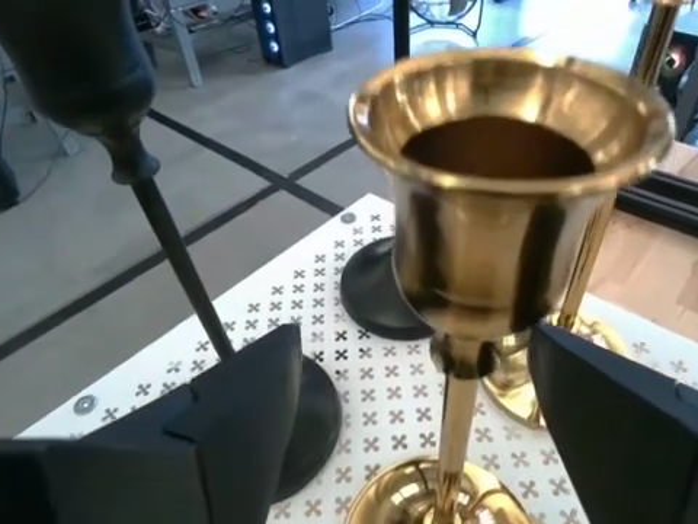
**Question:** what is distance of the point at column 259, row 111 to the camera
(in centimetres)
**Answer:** Somewhere near 287.5 centimetres.

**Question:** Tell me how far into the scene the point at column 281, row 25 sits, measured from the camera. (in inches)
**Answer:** The camera is 130.7 inches from the point at column 281, row 25.

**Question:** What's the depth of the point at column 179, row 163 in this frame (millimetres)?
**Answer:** 2463 millimetres.

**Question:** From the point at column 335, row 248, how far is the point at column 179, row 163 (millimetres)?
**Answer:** ~2387 millimetres

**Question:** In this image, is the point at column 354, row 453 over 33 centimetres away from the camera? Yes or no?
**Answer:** No.

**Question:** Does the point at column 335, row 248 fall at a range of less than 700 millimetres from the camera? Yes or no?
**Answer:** Yes.

